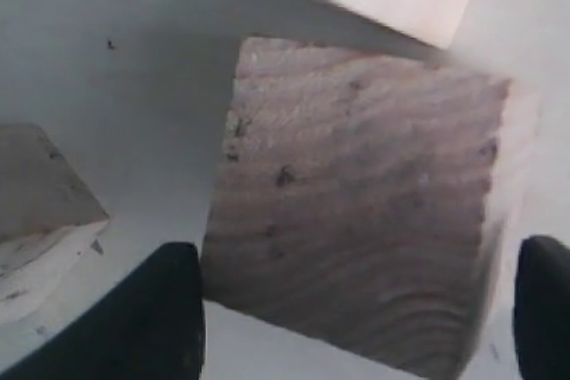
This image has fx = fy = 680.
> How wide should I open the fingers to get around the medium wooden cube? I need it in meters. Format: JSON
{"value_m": 0.050}
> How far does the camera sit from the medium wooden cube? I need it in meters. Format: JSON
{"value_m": 0.113}
